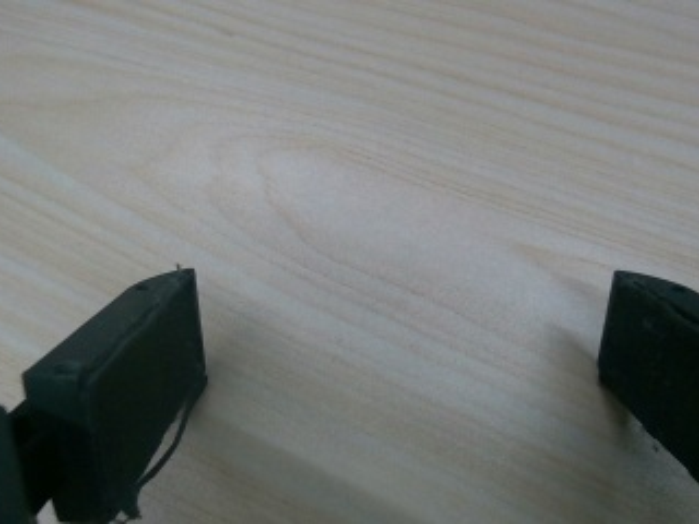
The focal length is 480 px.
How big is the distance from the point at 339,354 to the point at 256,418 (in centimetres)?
2.1

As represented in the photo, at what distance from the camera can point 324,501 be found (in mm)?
90

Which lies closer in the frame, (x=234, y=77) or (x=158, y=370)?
(x=158, y=370)

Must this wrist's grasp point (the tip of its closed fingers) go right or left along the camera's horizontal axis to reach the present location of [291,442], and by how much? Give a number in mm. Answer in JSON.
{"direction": "left", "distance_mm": 23}

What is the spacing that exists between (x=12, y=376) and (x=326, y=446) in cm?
6.9

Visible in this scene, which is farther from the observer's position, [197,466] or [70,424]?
[197,466]

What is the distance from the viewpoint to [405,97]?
140mm

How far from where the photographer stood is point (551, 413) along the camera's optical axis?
0.317ft

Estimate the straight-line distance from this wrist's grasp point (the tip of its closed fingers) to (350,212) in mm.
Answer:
24

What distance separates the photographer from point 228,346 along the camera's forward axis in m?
0.105

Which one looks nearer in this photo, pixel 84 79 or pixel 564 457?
pixel 564 457

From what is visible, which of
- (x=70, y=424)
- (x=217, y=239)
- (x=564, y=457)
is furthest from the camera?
(x=217, y=239)

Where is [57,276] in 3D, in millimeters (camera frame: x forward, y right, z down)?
(114, -69, 3)

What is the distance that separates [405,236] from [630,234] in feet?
0.185

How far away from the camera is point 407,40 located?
0.497 ft

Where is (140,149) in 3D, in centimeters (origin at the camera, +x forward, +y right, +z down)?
(13.2, -5.7, -3.1)

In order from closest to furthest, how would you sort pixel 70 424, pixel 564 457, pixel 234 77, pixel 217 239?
1. pixel 70 424
2. pixel 564 457
3. pixel 217 239
4. pixel 234 77

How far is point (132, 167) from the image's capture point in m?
0.129

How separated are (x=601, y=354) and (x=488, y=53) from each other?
0.325ft

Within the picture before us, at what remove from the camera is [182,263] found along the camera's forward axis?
115 millimetres

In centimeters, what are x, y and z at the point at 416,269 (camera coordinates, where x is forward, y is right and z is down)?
(11.3, 1.6, 0.2)

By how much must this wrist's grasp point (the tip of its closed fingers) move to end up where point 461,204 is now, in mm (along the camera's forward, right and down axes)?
(9, 18, -21)

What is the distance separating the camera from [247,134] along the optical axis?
134mm

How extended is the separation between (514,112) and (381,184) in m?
0.047

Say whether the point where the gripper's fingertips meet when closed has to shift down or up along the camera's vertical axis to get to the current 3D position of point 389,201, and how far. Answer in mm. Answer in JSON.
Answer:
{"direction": "up", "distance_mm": 22}

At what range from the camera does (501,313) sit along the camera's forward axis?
10.7cm

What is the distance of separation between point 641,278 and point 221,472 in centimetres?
8.5
